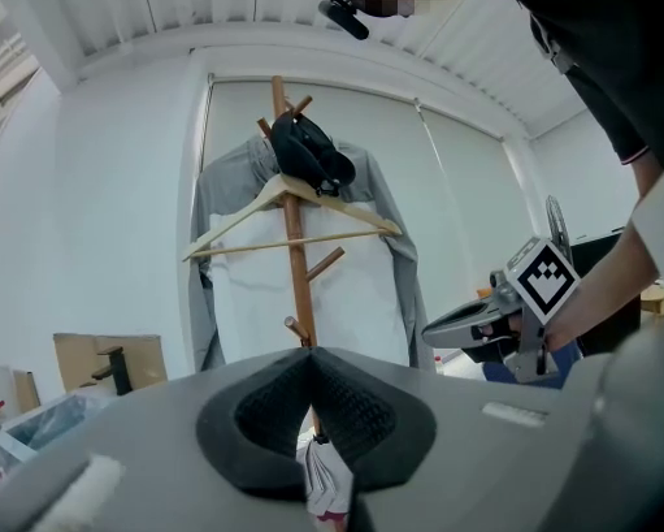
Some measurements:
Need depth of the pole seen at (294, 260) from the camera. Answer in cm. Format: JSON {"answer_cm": 37.4}
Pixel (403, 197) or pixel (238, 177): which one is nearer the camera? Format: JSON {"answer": "pixel (238, 177)"}
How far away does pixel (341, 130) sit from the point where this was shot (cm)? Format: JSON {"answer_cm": 116.8}
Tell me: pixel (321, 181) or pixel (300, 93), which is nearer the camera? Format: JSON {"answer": "pixel (321, 181)"}
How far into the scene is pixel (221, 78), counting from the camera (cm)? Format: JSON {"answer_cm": 89.7}
